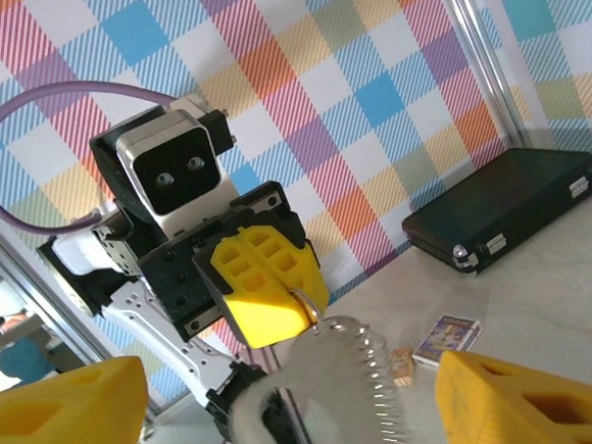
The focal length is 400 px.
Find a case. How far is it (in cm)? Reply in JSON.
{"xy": [508, 208], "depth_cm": 65.7}
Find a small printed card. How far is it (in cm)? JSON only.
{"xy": [447, 337], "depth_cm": 56.6}
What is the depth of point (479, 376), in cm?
7.6
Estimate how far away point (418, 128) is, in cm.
87.6
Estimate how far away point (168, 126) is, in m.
0.198
